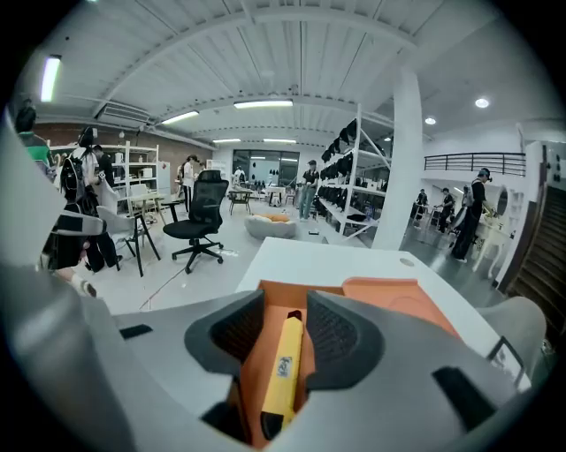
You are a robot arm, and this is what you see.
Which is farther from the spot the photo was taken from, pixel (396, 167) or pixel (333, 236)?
That's pixel (333, 236).
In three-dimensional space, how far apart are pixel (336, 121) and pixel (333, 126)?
The distance is about 0.40 meters.
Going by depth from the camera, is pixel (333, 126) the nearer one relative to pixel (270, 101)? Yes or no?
No.
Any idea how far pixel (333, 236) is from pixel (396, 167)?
About 1.49 meters apart.
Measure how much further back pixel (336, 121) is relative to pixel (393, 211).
1.90 meters more distance.
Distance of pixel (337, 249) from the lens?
Pixel (337, 249) sits about 0.45 meters away.
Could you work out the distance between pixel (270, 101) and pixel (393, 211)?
2.85 meters
